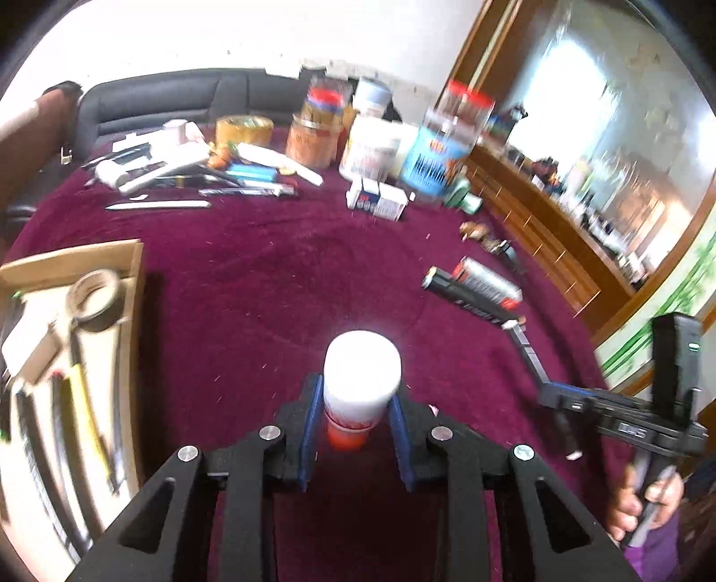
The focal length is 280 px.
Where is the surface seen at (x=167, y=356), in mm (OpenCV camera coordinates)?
(-135, 34, 165)

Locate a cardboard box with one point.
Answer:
(134, 269)

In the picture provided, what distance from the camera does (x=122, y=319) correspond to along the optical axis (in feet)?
0.53

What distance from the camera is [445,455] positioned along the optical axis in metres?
0.07

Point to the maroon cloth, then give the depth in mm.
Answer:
[278, 287], 239 mm

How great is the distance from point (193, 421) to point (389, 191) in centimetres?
35.8

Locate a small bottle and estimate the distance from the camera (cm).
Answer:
(361, 372), 9.8 cm

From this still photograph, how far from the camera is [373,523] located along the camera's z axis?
0.14m

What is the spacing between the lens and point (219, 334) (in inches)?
7.52

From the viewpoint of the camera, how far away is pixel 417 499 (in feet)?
0.51

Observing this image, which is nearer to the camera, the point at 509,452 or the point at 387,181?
the point at 509,452

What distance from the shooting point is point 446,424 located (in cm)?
8.3

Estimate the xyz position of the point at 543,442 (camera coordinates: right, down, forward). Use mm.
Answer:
(199, 141, 212)

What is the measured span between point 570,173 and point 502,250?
0.94 m

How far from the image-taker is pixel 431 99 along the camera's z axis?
4.623 ft

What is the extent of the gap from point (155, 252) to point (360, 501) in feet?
0.91

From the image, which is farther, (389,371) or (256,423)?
(256,423)

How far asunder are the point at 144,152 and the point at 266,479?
52.1cm

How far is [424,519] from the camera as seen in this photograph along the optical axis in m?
0.15

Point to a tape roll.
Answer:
(94, 300)

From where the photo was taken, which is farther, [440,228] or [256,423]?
[440,228]
